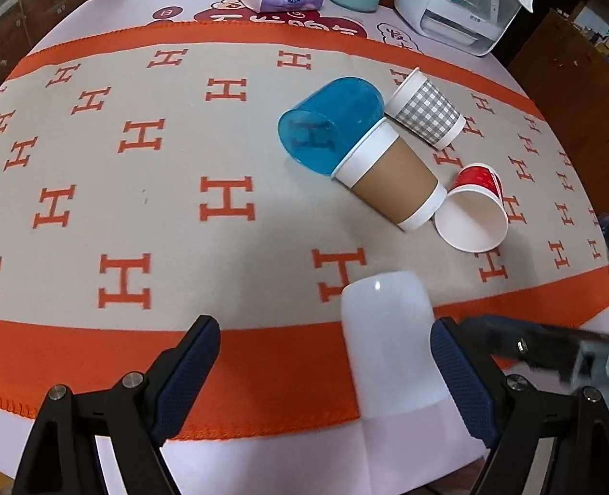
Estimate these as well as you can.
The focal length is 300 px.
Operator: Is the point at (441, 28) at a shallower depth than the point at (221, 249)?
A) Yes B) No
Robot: B
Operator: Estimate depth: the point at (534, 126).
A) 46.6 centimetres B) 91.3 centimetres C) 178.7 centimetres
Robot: A
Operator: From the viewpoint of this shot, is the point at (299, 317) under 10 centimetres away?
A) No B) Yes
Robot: A
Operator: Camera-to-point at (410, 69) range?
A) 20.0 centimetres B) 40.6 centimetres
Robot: B
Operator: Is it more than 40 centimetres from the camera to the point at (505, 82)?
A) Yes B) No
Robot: A
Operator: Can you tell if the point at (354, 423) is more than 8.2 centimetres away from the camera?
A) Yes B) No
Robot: A
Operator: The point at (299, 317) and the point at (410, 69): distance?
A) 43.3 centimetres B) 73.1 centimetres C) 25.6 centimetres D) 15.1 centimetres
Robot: A
